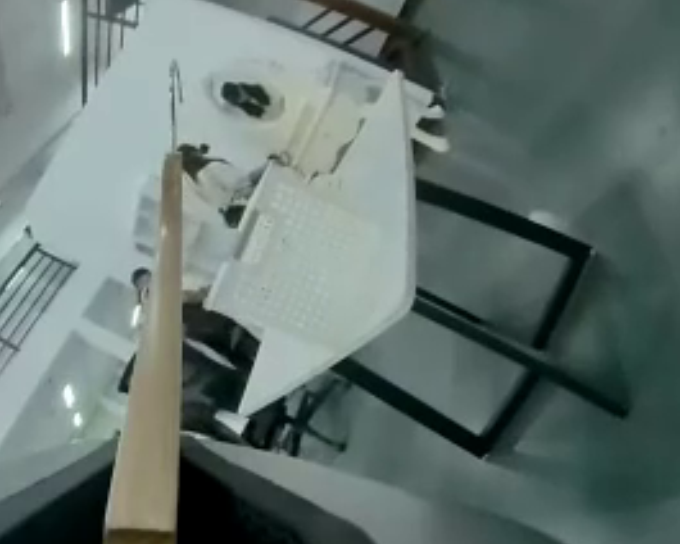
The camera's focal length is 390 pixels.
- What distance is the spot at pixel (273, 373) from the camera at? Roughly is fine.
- 3 feet, roughly.
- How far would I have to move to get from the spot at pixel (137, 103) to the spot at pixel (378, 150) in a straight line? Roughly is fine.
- Best guess: 9 feet.
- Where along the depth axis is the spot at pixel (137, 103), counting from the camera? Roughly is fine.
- Estimated at 9 feet.
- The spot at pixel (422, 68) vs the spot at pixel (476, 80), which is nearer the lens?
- The spot at pixel (476, 80) is the nearer one.
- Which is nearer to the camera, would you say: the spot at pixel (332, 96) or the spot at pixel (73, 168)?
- Should be the spot at pixel (332, 96).
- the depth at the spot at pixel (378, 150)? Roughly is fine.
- 3 feet from the camera.
